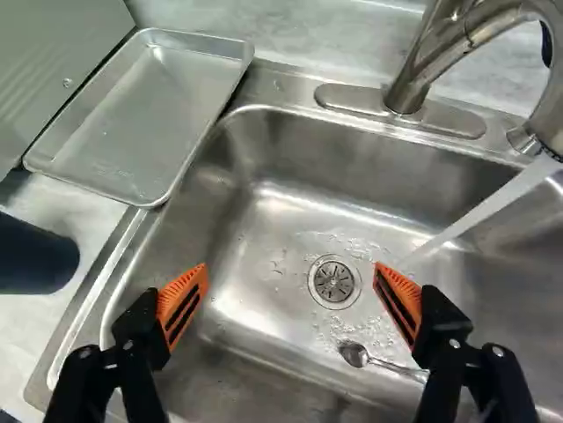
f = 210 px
Checking the metal tray at 140,115 against the spoon at 355,354, the farther from the camera turns out to be the spoon.
Checking the drain at 335,282 against the spot at pixel 500,367, the farther from the camera turns out to be the drain at 335,282.
Checking the spot at pixel 472,240 against the spot at pixel 506,313, the farther from the camera turns out to be the spot at pixel 472,240.
